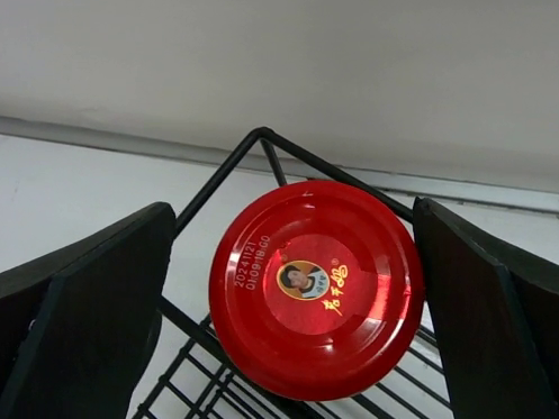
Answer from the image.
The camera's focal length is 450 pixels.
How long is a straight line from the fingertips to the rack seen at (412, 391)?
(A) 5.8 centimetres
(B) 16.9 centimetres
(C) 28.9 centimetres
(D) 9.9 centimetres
(C) 28.9 centimetres
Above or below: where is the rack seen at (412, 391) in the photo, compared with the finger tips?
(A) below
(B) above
(A) below
